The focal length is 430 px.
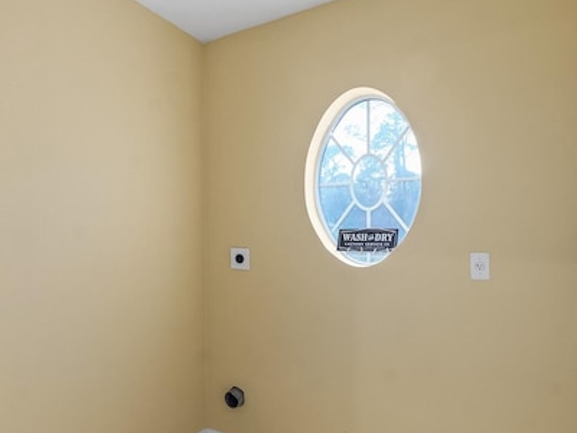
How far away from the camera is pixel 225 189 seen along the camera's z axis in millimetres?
2601

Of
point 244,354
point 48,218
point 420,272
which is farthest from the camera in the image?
point 244,354

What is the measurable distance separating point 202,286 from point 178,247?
0.34 m

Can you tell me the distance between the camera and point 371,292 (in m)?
2.18

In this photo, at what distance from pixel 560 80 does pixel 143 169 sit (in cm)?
191

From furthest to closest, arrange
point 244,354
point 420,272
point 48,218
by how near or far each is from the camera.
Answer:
1. point 244,354
2. point 420,272
3. point 48,218

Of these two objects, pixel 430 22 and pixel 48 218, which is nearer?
pixel 48 218

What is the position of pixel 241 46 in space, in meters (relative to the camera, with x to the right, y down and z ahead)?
(-0.29, -1.00, 2.59)

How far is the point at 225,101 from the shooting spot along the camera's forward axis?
2.62 m

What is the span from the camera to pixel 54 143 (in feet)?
5.81

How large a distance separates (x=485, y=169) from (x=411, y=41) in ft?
2.28

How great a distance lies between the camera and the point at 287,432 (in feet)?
7.77

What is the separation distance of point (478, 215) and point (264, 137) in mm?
1173

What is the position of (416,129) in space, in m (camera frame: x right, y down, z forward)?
(0.58, -0.40, 2.11)

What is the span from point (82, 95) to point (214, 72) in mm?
961

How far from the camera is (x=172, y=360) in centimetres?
239

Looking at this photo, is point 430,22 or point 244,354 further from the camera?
point 244,354

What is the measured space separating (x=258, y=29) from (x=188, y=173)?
0.93 meters

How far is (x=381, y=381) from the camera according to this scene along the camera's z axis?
2.14m

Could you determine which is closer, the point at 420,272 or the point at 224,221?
the point at 420,272

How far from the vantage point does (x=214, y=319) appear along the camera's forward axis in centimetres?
262

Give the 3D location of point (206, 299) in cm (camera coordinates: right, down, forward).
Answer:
(-53, 53, 265)

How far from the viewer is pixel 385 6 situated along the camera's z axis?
2.20 meters
